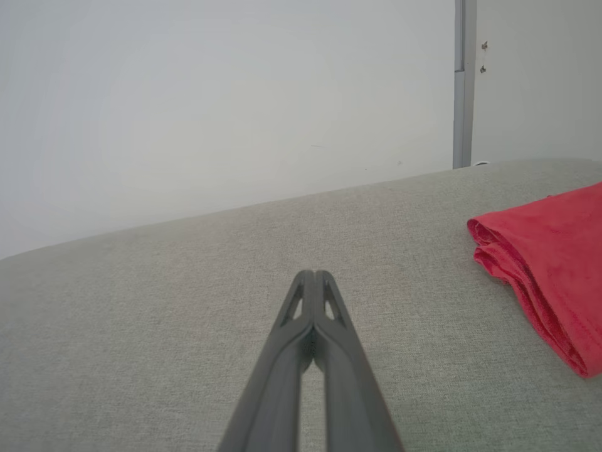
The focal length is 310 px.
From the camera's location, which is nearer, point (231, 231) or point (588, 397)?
point (588, 397)

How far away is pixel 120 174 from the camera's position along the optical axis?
658mm

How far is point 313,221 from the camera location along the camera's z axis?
0.361 meters

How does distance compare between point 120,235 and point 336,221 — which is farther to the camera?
point 120,235

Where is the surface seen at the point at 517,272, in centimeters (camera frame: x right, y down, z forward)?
(15.5, 3.3, 21.5)

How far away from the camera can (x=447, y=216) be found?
0.314 meters

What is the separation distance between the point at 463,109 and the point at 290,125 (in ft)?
1.054

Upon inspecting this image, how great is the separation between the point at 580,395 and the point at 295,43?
552 mm

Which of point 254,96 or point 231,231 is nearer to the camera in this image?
point 231,231

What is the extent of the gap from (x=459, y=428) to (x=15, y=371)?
0.365 metres

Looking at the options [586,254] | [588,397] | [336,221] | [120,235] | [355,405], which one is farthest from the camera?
[120,235]

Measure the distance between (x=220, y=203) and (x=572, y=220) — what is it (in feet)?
1.934

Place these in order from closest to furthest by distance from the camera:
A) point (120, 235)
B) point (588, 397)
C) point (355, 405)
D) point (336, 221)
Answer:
point (355, 405), point (588, 397), point (336, 221), point (120, 235)

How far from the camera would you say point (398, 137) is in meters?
0.578

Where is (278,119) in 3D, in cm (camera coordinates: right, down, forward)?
(-4.2, -19.7, 57.7)

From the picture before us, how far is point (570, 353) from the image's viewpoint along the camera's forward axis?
0.569 ft

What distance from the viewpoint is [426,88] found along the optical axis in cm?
53.0

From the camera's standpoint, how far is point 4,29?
52.2cm

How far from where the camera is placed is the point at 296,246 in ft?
1.065

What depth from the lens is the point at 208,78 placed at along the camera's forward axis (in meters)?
0.548

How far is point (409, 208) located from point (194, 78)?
44.2cm

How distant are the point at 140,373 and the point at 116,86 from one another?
0.536 metres

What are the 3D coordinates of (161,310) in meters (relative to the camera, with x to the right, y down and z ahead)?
(-0.129, 0.079, 0.291)
